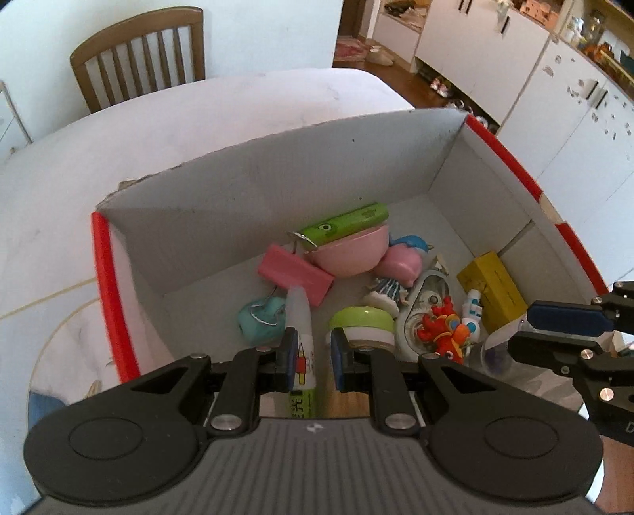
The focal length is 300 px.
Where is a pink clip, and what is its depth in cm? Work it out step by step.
Position in the image: (280, 267)
Edges: (264, 256), (326, 292)
Size in pixels = sqrt((326 - 264)^2 + (292 - 256)^2) = 72 px
Physical size ≈ 4.8 cm
Depth = focal length * physical size / size in pixels = 300 * 4.8 / 72 = 20.0 cm
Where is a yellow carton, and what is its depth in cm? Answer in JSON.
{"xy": [485, 274], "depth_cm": 21.5}
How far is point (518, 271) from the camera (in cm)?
21.2
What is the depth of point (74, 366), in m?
0.17
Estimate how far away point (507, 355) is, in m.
0.16
